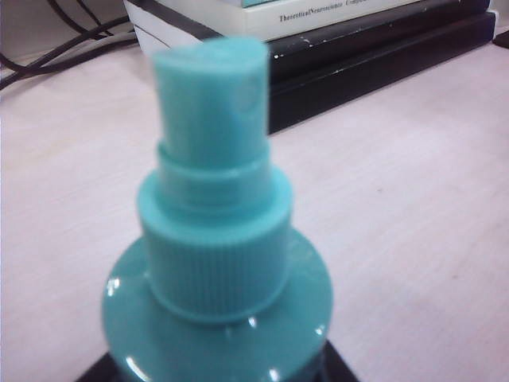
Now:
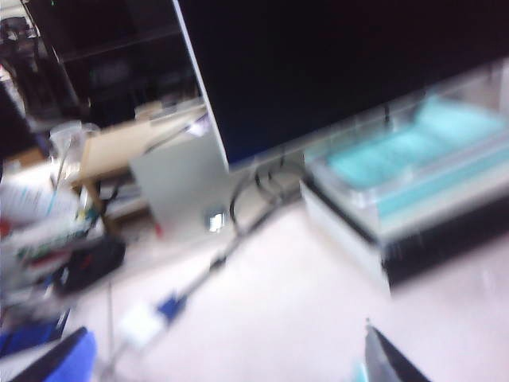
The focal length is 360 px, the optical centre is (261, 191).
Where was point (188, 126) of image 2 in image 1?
out of view
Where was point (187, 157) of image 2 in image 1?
out of view
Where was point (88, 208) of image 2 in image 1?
out of view
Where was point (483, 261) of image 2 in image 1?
[387, 96]
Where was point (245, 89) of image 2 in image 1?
out of view
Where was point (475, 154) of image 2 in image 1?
out of view
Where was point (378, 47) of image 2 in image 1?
out of view
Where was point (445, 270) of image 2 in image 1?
[336, 109]
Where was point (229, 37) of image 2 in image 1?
out of view
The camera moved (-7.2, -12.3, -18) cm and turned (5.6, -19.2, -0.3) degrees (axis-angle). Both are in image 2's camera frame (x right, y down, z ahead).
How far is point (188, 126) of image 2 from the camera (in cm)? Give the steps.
In image 1: out of view, so can't triangulate
Depth: about 57.3 cm
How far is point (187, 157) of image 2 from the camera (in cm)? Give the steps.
In image 1: out of view, so can't triangulate
Depth: about 53.5 cm
